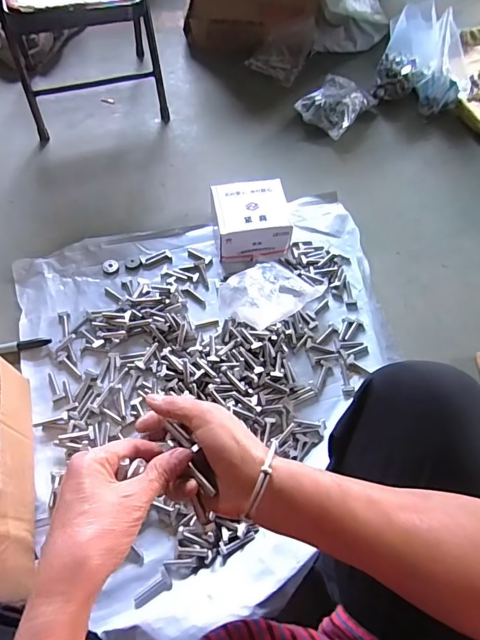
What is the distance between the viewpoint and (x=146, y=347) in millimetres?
756

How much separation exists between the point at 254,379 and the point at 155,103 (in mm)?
818

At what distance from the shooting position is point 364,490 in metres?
0.29

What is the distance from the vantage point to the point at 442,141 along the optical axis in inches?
41.33

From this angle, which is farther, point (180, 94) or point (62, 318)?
point (180, 94)

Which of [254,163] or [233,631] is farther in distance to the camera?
[254,163]

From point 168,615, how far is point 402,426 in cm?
42.0

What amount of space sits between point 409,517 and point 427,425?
0.09m

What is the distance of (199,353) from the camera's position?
733mm

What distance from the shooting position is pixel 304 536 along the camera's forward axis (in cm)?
29.0

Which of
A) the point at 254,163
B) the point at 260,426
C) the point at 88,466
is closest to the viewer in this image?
the point at 88,466

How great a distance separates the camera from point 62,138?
1033 millimetres

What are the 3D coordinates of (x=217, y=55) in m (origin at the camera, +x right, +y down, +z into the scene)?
(-0.066, -0.759, 1.195)

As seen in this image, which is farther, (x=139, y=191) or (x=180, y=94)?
(x=180, y=94)

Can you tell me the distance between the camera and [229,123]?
1.07m

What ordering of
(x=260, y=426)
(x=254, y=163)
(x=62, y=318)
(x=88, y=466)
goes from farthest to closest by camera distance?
(x=254, y=163)
(x=62, y=318)
(x=260, y=426)
(x=88, y=466)

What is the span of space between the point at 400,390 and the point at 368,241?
63.4cm

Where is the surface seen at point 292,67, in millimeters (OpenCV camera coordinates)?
(145, -703, 1166)

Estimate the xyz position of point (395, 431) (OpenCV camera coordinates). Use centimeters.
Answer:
(12.6, 9.0, 34.2)

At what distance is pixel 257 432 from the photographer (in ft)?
2.23

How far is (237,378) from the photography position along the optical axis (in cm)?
71.1

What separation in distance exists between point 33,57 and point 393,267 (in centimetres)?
111.5

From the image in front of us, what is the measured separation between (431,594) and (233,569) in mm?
374
